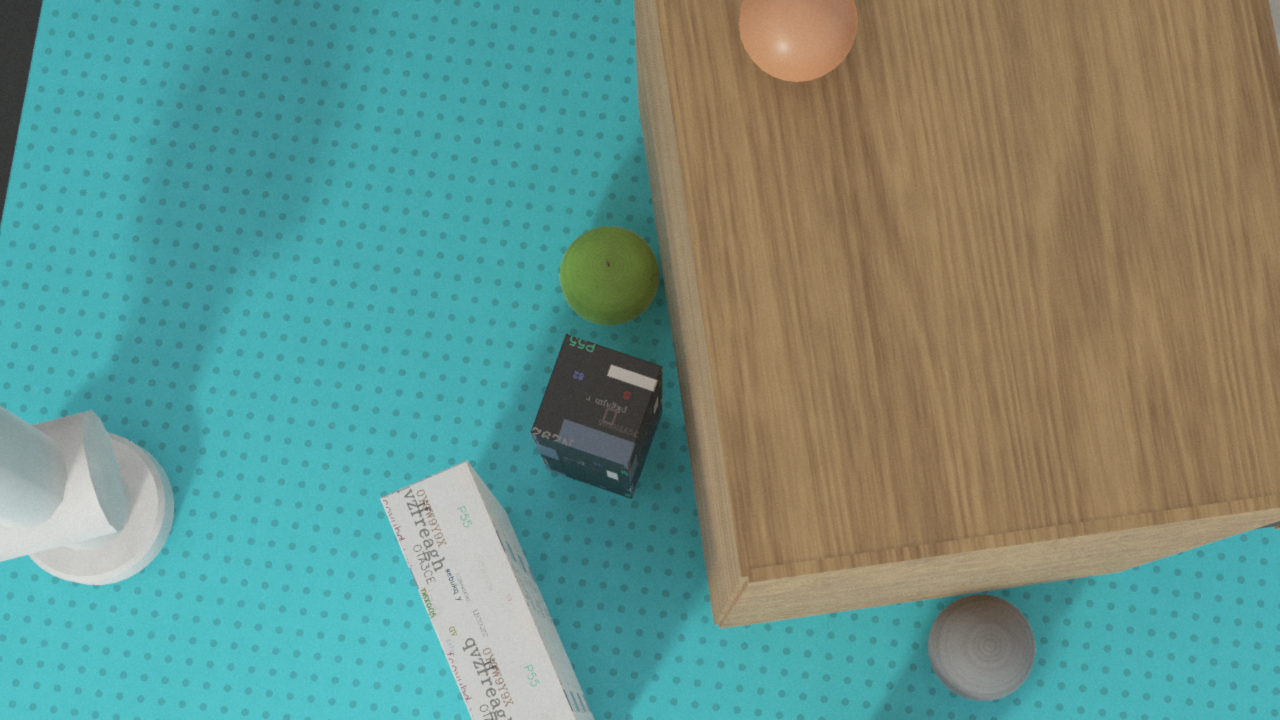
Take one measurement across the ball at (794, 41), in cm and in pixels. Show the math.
Actual size ≈ 5.2 cm
Endpoints: (742, 41), (853, 41)
Size in the image = 853 - 742 = 111 px
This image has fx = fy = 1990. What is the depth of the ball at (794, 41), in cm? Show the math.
Depth = focal length × actual size / size in the image = 1990 × 5.2 / 111 = 93.2 cm
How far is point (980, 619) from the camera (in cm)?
135.4
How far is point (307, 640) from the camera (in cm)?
142.5
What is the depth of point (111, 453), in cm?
132.8
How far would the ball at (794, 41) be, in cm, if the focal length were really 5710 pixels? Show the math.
Depth = focal length × actual size / size in the image = 5710 × 5.2 / 111 = 267.5 cm
